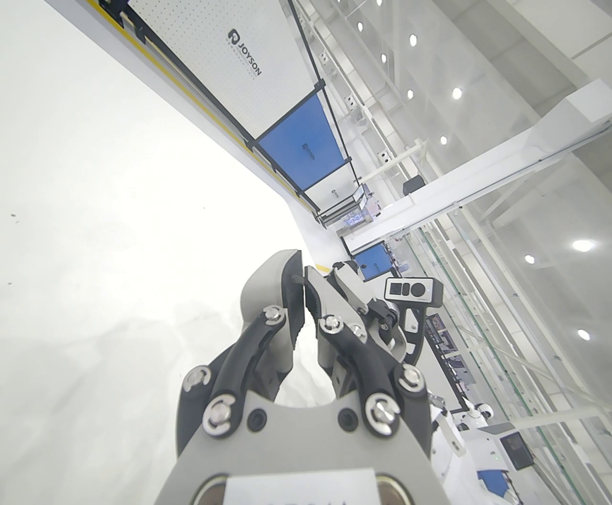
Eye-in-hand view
<question>How far off is the point at column 294, row 371 from whoever took this picture?</question>
<answer>0.35 metres</answer>
<question>Depth reading at the point at column 407, row 187?</question>
<answer>4.10 metres</answer>
<question>How far do you reckon the point at column 294, row 371 is from the point at column 458, row 30?</question>
<answer>4.70 metres</answer>
